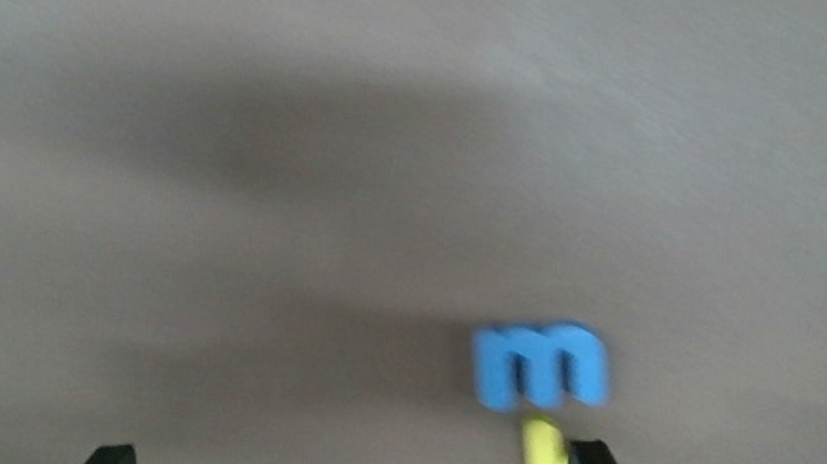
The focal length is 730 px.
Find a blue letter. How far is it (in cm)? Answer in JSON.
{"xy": [539, 366], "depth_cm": 21.3}
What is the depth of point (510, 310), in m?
0.219
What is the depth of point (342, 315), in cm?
22.2
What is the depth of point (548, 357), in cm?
21.3
